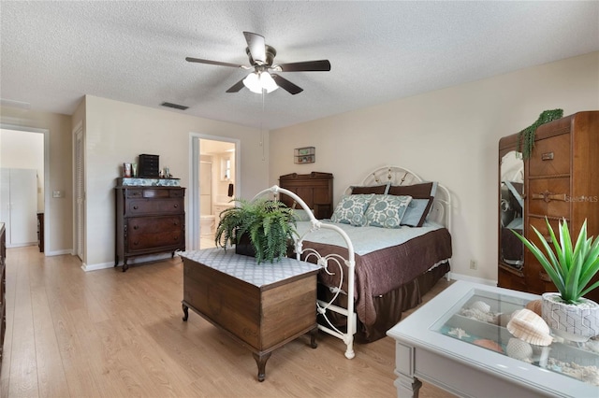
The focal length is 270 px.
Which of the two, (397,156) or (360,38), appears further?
(397,156)

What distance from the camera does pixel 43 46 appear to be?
7.87 ft

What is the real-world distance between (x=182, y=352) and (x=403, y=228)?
238 centimetres

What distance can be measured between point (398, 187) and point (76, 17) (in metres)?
3.59

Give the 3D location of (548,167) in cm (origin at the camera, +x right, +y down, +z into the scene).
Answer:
(193, -24, 211)

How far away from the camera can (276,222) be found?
1.87 m

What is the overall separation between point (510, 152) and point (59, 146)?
658 centimetres

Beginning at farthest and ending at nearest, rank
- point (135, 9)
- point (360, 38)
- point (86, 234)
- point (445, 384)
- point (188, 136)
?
point (188, 136)
point (86, 234)
point (360, 38)
point (135, 9)
point (445, 384)

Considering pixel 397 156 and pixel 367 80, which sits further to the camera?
pixel 397 156

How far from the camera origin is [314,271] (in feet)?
6.15

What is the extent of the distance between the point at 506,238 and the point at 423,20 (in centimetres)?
211

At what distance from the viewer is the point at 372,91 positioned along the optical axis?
352 centimetres

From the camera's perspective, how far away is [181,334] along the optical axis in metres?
2.14

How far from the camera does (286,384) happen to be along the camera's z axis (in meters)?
1.59

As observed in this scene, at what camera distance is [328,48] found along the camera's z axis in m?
2.46

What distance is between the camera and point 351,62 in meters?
2.72

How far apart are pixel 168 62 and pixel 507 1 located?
287cm

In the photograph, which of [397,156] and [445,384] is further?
[397,156]

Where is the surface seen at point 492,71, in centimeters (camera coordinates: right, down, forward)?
(210, -139, 296)

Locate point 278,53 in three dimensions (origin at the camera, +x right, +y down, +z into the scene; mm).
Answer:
(-197, -1363, 2545)

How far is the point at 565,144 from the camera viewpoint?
196 centimetres

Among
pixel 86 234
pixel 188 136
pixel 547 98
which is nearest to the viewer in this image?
pixel 547 98

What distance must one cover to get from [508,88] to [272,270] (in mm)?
3236
